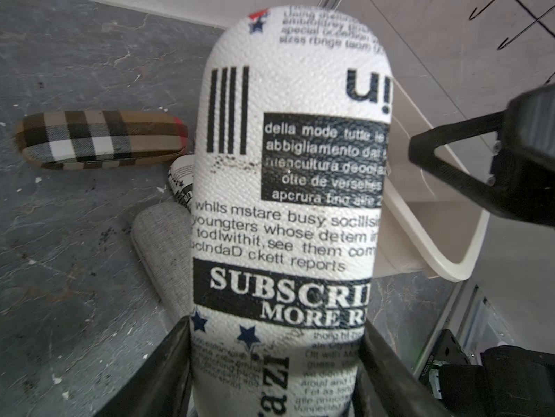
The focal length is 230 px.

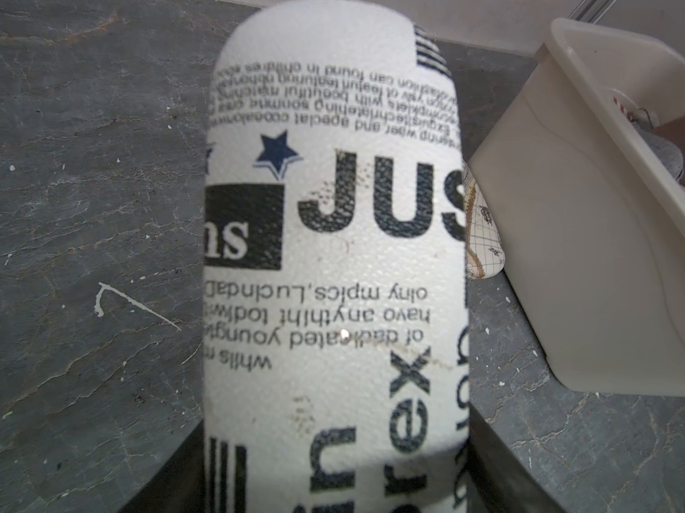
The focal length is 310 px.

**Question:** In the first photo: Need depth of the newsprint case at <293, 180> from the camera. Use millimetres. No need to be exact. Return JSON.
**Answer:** {"value_mm": 67}

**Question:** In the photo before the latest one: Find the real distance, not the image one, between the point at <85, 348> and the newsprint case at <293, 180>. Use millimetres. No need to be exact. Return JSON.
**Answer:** {"value_mm": 243}

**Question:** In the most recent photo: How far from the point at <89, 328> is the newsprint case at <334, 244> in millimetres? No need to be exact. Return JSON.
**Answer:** {"value_mm": 249}

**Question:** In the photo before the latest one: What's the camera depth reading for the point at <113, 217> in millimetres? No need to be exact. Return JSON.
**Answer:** {"value_mm": 247}

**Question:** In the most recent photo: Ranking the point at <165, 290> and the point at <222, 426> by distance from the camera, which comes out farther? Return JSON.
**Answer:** {"value": "point at <165, 290>"}

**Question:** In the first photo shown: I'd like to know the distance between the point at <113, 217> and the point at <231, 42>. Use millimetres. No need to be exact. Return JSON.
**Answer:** {"value_mm": 249}

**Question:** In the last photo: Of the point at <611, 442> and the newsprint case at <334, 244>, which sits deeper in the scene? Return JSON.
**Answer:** {"value": "point at <611, 442>"}

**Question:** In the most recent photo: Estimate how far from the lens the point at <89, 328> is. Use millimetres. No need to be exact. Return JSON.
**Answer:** {"value_mm": 224}

